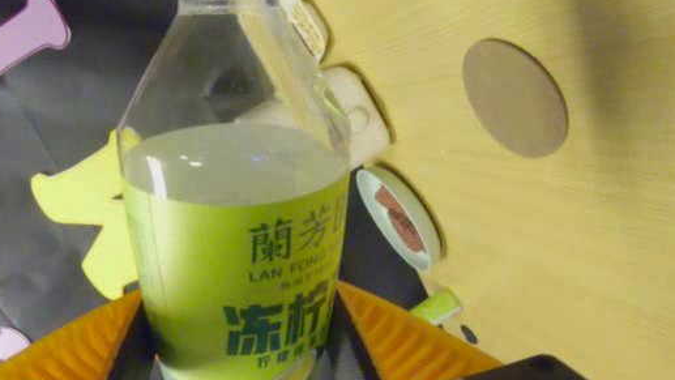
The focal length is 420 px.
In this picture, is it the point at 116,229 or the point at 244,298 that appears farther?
the point at 116,229

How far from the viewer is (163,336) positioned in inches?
4.22

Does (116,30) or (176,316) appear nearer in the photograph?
(176,316)

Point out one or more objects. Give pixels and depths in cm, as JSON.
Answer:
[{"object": "bottle", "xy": [236, 187], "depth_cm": 8.4}]

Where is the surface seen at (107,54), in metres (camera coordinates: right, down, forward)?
(-0.423, -0.283, 0.658)

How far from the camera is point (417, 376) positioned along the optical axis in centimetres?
9.3

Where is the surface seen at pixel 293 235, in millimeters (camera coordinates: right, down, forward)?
(-9, 12, 92)

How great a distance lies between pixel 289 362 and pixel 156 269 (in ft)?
0.166

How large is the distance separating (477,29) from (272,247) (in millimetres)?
290

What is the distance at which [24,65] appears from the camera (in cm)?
62.5

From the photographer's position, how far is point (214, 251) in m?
0.088

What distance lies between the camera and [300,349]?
11.4 cm

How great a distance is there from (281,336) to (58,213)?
0.839 metres

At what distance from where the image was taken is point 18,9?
1.905ft

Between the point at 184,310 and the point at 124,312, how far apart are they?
1.21 inches

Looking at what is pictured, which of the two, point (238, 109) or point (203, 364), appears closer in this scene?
point (238, 109)

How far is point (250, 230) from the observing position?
8.7cm

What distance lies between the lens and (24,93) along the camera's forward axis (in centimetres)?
64.3
